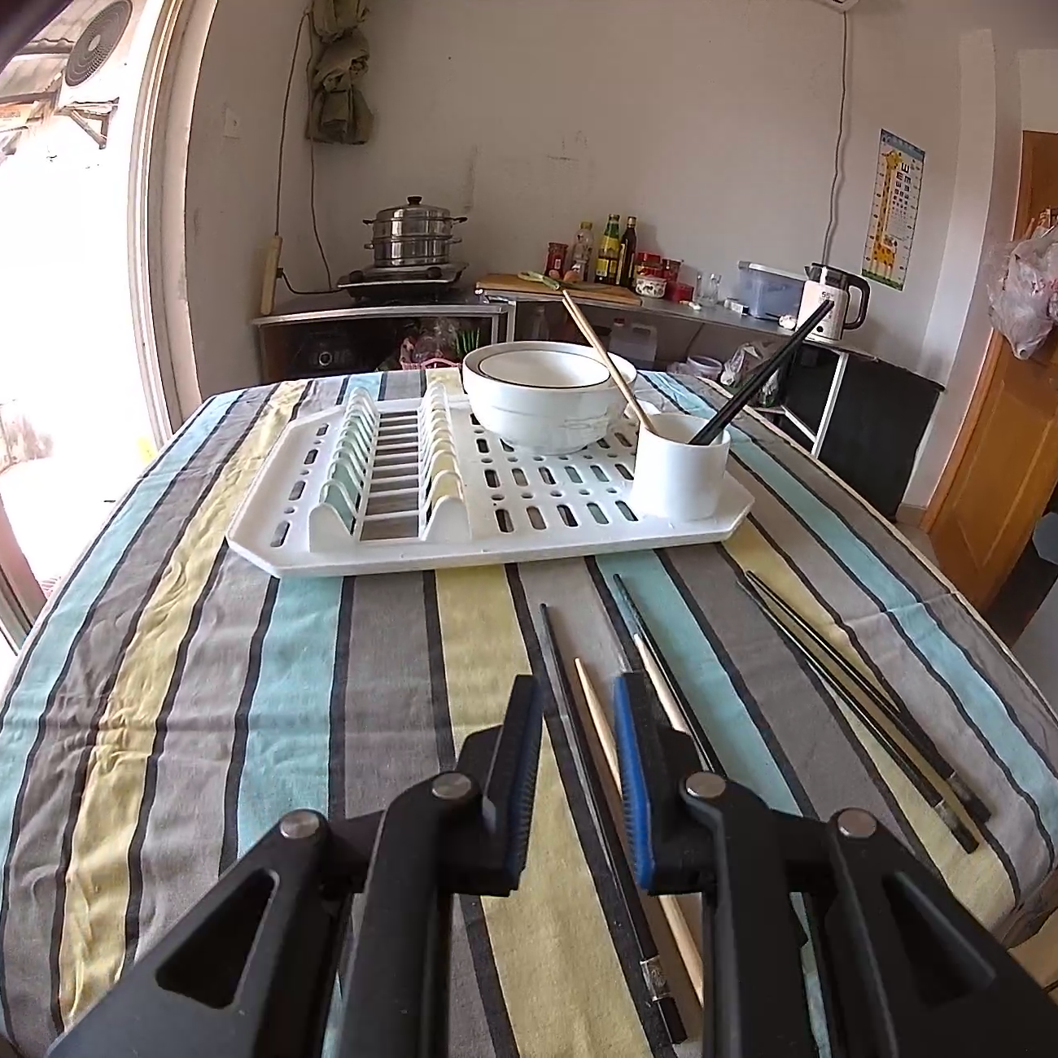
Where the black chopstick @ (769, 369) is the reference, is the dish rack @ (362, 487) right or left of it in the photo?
Left.
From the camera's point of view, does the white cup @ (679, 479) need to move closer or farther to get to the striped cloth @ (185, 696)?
Closer.
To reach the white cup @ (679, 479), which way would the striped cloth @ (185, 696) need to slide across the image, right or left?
Right.
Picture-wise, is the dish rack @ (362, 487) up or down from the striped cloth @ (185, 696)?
Up.
